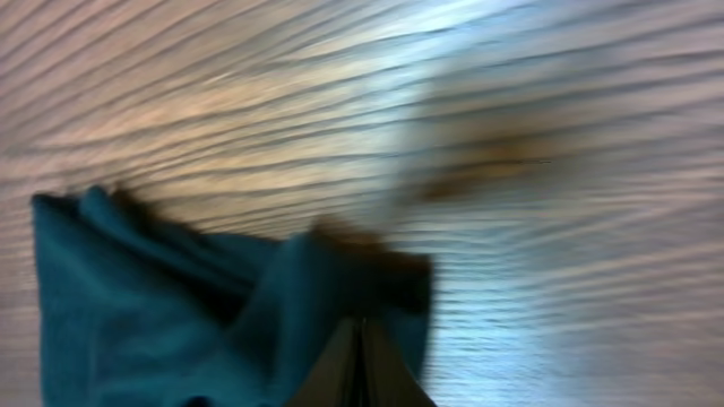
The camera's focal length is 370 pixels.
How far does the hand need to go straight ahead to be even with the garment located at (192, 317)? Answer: approx. 39 millimetres
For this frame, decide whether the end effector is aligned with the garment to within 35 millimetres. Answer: nope
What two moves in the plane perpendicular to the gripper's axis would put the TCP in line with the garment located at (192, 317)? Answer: 65 millimetres to the left, 29 millimetres down
